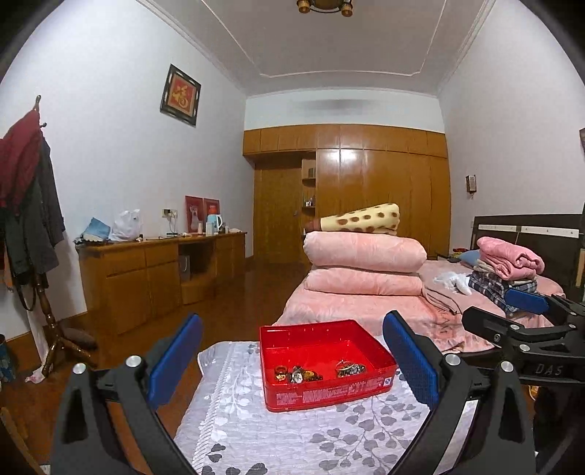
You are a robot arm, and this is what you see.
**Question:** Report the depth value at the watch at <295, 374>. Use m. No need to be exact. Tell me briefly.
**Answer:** 0.4 meters.

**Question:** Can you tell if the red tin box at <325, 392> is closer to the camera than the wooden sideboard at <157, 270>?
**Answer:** Yes

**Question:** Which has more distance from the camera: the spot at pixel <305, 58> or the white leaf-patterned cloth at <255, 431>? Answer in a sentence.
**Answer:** It would be the spot at pixel <305, 58>.

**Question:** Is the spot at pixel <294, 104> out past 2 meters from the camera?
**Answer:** Yes

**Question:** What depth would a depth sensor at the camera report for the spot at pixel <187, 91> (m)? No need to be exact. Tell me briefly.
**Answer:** Maybe 2.0 meters.

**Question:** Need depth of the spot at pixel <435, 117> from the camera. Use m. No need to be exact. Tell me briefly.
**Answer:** Looks like 2.9 meters.

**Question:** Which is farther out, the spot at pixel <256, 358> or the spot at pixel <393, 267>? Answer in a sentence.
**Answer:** The spot at pixel <393, 267> is the farther one.

